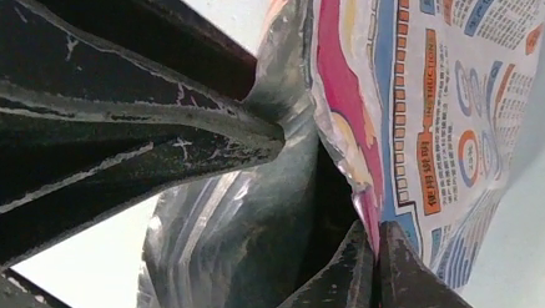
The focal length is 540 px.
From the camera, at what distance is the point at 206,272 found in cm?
13.7

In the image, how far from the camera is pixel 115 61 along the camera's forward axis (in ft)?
0.301

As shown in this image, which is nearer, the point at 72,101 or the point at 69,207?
the point at 72,101

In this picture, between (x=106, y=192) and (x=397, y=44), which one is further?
(x=397, y=44)

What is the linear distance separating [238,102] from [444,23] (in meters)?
0.092

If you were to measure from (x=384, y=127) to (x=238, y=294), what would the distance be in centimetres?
5.9

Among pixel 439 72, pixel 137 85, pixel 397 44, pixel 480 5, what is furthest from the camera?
pixel 480 5

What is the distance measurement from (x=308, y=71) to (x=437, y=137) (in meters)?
0.085

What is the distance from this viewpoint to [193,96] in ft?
0.347

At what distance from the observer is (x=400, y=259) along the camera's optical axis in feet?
0.350

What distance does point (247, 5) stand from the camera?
1.397ft

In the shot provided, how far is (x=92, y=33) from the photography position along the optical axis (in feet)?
0.335

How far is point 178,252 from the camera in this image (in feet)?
0.439

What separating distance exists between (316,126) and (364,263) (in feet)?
0.129

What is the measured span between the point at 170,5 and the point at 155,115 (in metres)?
0.025

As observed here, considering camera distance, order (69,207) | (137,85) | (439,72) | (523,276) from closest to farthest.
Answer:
(137,85)
(69,207)
(439,72)
(523,276)

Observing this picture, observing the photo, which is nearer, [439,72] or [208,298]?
[208,298]

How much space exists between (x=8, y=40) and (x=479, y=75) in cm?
19.5

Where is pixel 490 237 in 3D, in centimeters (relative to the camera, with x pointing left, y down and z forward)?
(-17.7, 6.8, 41.2)

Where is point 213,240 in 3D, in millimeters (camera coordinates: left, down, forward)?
(14, 21, 136)

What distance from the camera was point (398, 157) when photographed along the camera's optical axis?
15.9cm

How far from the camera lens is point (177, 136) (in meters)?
0.112

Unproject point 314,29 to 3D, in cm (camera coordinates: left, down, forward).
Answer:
(-0.9, -2.6, 11.5)
